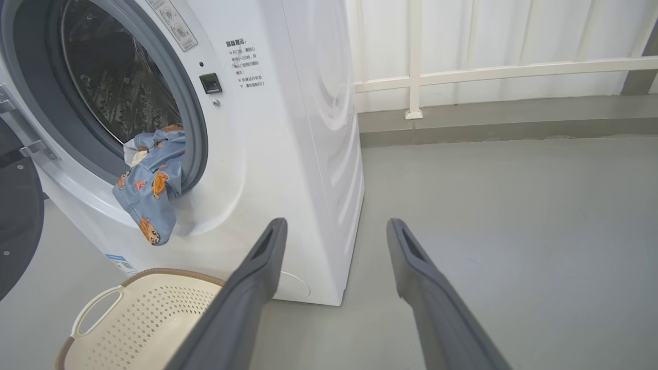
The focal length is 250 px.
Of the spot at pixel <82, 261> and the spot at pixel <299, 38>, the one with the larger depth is the spot at pixel <82, 261>.
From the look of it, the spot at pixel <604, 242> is 49.8 centimeters from the camera.
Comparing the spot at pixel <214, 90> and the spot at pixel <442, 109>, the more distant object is the spot at pixel <442, 109>.
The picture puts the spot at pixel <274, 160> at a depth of 31.0 centimeters.
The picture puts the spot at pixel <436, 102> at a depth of 105.9 centimeters.
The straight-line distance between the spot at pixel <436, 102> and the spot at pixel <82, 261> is 139.9 centimeters.
